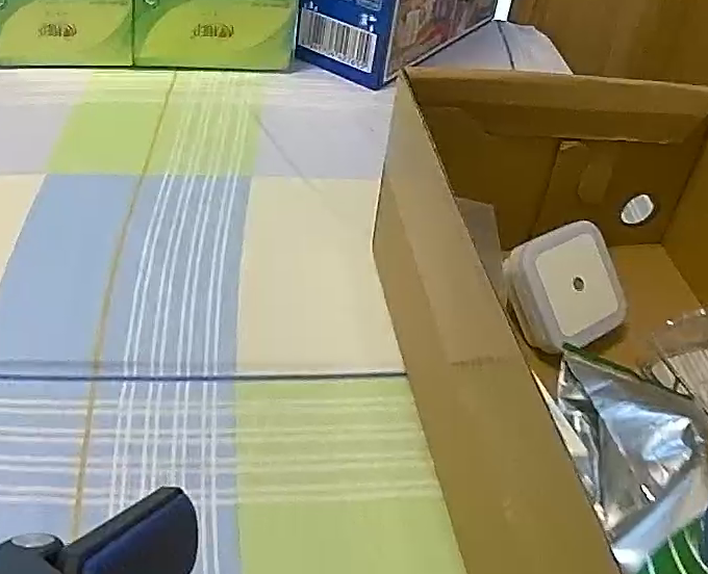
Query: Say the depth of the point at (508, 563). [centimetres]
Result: Roughly 27.1 cm from the viewpoint.
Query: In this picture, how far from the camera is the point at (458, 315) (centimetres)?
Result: Around 31.0 cm.
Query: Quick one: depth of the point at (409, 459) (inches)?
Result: The depth is 14.8 in.
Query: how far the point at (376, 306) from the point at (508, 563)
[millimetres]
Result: About 204 mm apart.
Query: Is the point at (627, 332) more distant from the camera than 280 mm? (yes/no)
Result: Yes
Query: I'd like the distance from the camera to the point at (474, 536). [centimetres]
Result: Its depth is about 31.2 cm.
